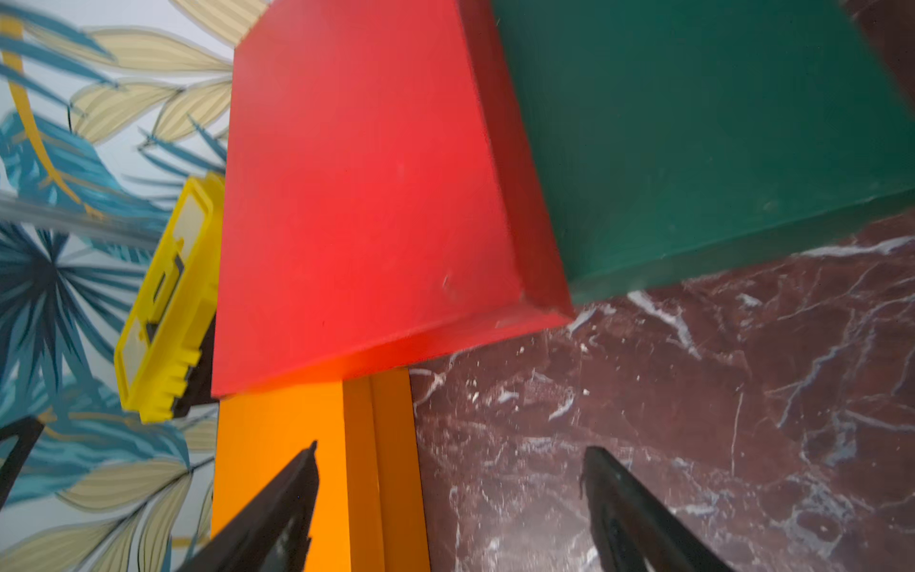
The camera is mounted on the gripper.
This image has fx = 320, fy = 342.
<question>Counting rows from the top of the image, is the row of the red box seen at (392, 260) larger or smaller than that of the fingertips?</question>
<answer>Smaller.</answer>
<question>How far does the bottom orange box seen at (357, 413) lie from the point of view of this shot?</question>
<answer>338 millimetres.</answer>
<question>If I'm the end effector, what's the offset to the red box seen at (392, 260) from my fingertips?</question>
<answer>31 millimetres left, 22 millimetres up, 90 millimetres forward.</answer>
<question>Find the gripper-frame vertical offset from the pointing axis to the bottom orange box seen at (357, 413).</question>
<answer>179 millimetres down.</answer>
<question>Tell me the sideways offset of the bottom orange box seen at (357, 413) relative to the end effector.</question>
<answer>99 millimetres left.</answer>
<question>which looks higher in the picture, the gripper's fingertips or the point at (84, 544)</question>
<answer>The gripper's fingertips.</answer>
